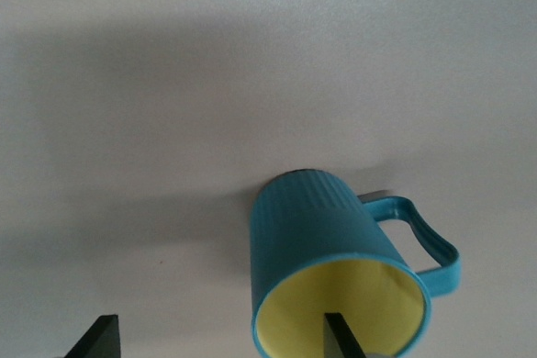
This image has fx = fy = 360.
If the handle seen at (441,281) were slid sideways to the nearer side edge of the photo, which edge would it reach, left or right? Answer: right
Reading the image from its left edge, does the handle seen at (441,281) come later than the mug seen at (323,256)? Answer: yes
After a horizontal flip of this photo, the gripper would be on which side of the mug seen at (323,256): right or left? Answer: right
